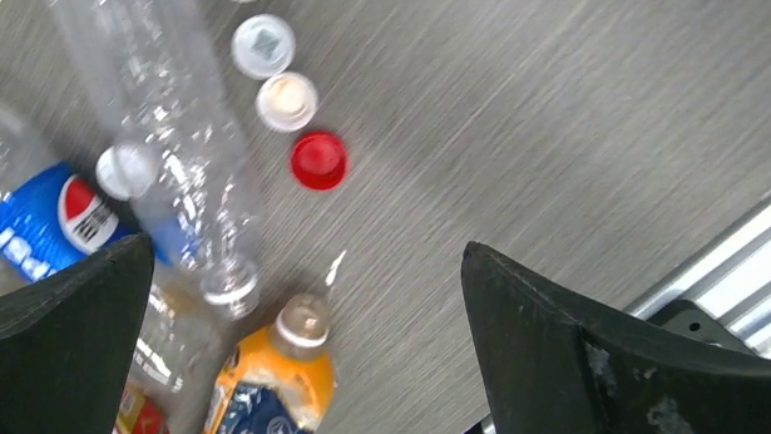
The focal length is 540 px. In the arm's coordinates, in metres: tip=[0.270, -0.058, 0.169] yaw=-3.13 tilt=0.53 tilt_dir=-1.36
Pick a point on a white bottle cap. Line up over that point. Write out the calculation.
White bottle cap: at (265, 39)
Going straight down, the gripper lands at: (341, 119)
Gap right in the image ~ -0.040 m
Gap up in the image ~ 0.042 m
Image right, in the arm's axes = (cos(yaw), sin(yaw)) = (cos(-3.13), sin(-3.13)) = (-1.000, -0.012)
Image up, in the arm's axes = (-sin(yaw), cos(yaw)) = (0.012, -1.000)
Move = gap right * image right + gap up * image up = -0.040 * (-1.000, -0.012) + 0.042 * (0.012, -1.000) = (0.041, -0.042) m
New position = tip + move = (0.270, -0.058) + (0.041, -0.042) = (0.311, -0.100) m
Length of the move = sqrt(0.041**2 + (-0.042)**2) = 0.059 m
Lined up to begin with (within 0.02 m)? 0.059 >= 0.02, so no
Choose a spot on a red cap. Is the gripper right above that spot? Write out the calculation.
Red cap: at (316, 158)
Going straight down, the gripper lands at: (341, 119)
Gap right in the image ~ -0.013 m
Gap up in the image ~ -0.022 m
Image right, in the arm's axes = (cos(yaw), sin(yaw)) = (cos(-3.13), sin(-3.13)) = (-1.000, -0.012)
Image up, in the arm's axes = (-sin(yaw), cos(yaw)) = (0.012, -1.000)
Move = gap right * image right + gap up * image up = -0.013 * (-1.000, -0.012) + (-0.022) * (0.012, -1.000) = (0.013, 0.022) m
New position = tip + move = (0.270, -0.058) + (0.013, 0.022) = (0.283, -0.036) m
Length of the move = sqrt(0.013**2 + 0.022**2) = 0.026 m
Lined up (within 0.02 m)? 0.026 >= 0.02, so no
